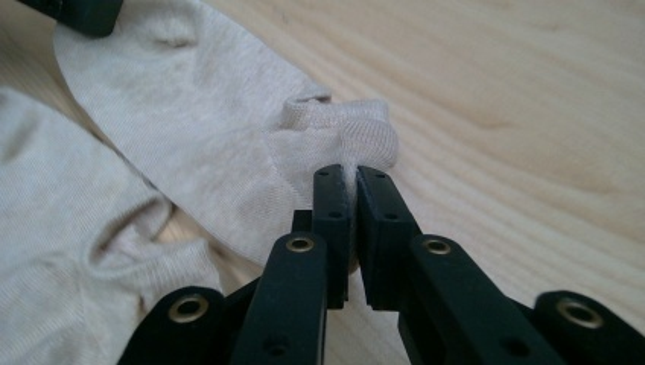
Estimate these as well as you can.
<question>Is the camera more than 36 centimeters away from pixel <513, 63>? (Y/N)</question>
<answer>N</answer>
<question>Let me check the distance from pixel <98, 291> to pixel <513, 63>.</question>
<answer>21.5 centimeters</answer>
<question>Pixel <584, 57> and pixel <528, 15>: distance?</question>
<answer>4.3 centimeters</answer>
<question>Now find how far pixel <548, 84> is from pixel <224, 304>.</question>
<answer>19.5 centimeters</answer>
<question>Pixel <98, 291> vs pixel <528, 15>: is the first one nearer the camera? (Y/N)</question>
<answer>Y</answer>
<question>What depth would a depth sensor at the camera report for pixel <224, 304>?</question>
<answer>5.9 centimeters</answer>
